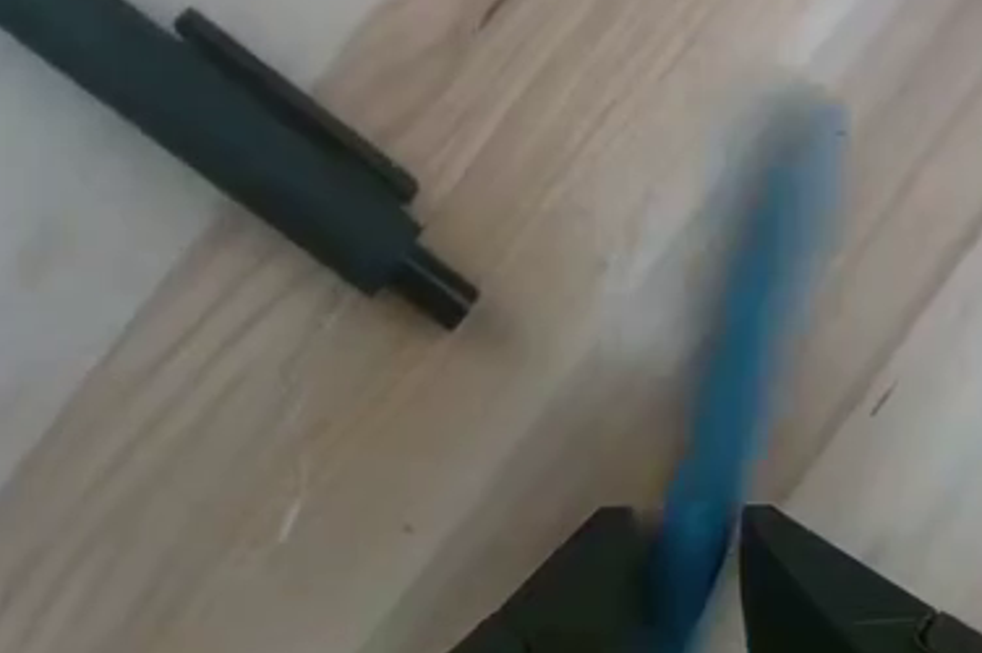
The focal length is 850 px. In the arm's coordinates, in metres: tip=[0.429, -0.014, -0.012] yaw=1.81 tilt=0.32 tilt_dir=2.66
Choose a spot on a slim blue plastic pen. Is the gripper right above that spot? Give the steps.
Slim blue plastic pen: pixel (737, 364)
Spot straight below the gripper: (682, 528)
Offset right in the image ≈ 0.007 m
Offset up in the image ≈ 0.022 m
Image right, in the arm's axes = (cos(yaw), sin(yaw)) = (cos(1.81), sin(1.81)) = (-0.237, 0.972)
Image up, in the arm's axes = (-sin(yaw), cos(yaw)) = (-0.972, -0.237)
Move = offset right × image right + offset up × image up = 0.007 × (-0.237, 0.972) + 0.022 × (-0.972, -0.237) = (-0.023, 0.002) m
New position = tip + move = (0.429, -0.014) + (-0.023, 0.002) = (0.406, -0.012) m
Distance to move = √((-0.023)² + 0.002²) = 0.023 m
Lined up (within 0.02 m)? 0.023 ≥ 0.02, so no
